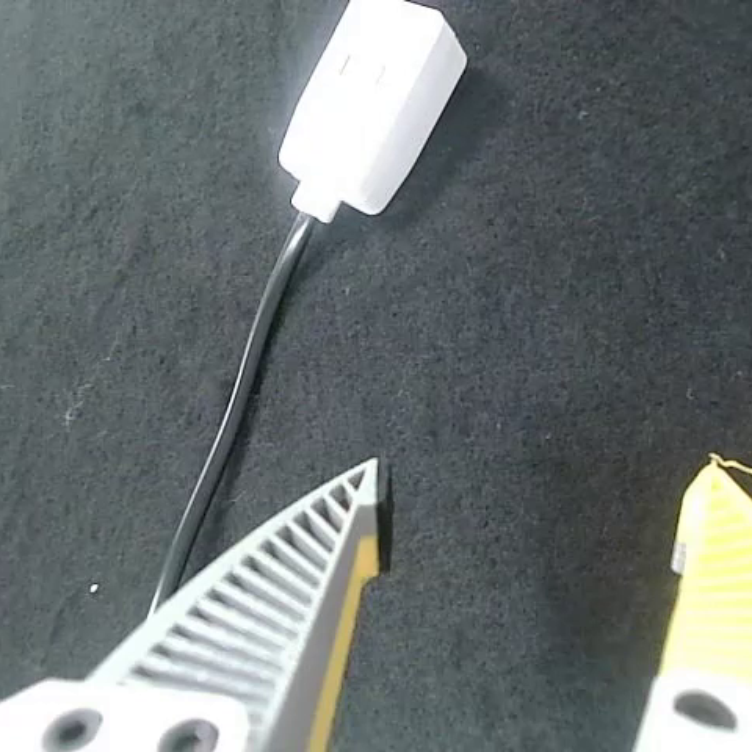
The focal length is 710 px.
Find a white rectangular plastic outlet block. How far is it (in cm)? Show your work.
Pixel: (389, 71)
Opposite edges: (310, 80), (424, 139)
Span in the image = √((424 - 310)² + (139 - 80)²) = 128 px
Real span ≈ 3.3 cm
Distance = focal length × real span / span in the image = 710 × 3.3 / 128 = 18.3 cm
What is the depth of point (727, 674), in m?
0.08
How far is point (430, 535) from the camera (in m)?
0.17
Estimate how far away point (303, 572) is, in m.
0.10
